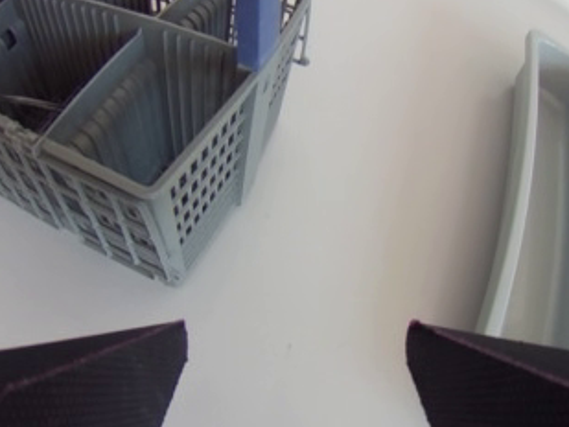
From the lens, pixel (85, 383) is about 0.063 m away.
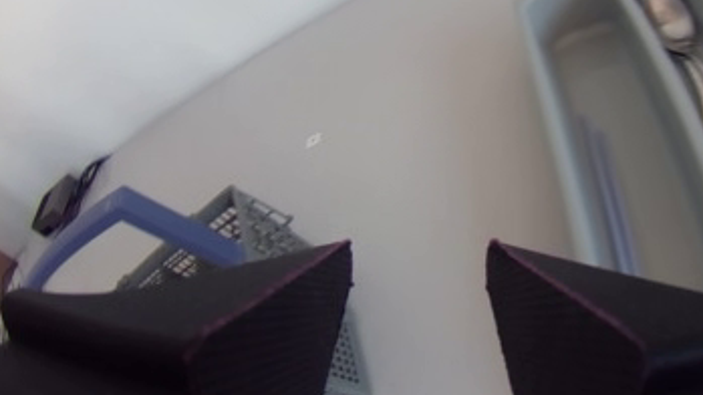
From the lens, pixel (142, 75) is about 0.828 m away.
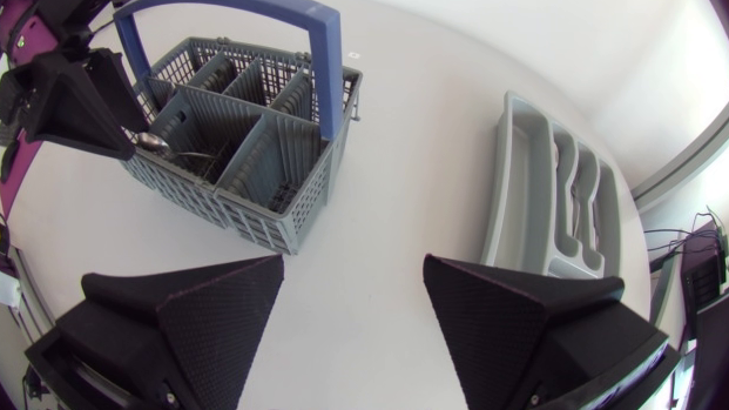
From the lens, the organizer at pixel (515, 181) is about 0.347 m away.
